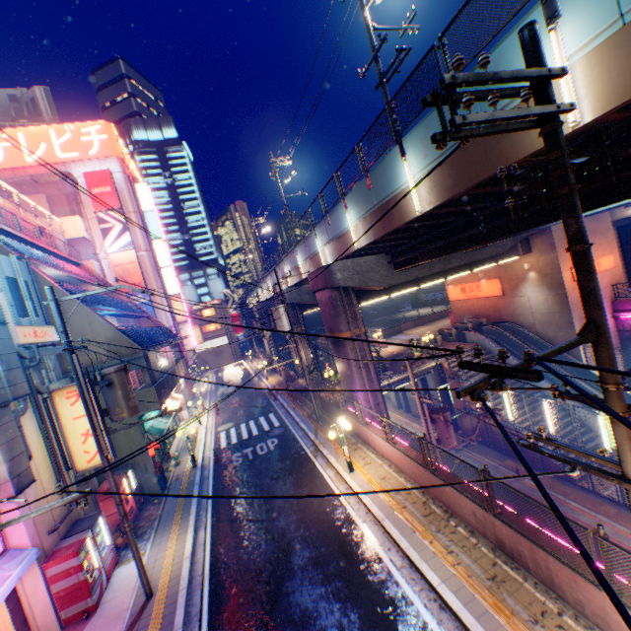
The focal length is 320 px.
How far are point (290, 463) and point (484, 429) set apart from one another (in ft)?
49.4

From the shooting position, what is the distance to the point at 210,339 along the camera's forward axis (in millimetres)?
61938

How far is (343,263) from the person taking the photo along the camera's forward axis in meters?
18.4

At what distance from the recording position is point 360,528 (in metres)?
10.5

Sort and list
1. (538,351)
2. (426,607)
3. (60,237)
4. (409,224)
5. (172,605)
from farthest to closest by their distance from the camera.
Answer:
(60,237)
(538,351)
(409,224)
(172,605)
(426,607)

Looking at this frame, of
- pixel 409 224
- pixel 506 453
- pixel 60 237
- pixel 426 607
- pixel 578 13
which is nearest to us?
pixel 578 13

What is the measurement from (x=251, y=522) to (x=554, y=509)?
43.2 ft

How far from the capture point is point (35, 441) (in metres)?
10.9

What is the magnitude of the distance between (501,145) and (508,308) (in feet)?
79.4

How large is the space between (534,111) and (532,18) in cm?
478

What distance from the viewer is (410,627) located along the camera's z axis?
23.5 ft

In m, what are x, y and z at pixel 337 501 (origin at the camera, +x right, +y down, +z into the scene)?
(0.86, 7.17, 12.16)

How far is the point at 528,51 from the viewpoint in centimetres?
381

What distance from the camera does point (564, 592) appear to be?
21.4ft

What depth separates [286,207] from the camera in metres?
26.1

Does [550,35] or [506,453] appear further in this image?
[506,453]

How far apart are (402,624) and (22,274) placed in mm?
17400

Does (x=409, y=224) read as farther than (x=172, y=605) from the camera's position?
Yes

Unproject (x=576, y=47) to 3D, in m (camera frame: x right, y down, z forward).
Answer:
(4.75, -4.87, 5.74)

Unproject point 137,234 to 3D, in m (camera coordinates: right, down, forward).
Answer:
(-20.17, -9.22, 35.75)

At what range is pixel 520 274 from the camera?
26.0 m

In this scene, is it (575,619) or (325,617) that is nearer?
(575,619)

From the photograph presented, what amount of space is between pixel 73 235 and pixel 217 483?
97.5 feet
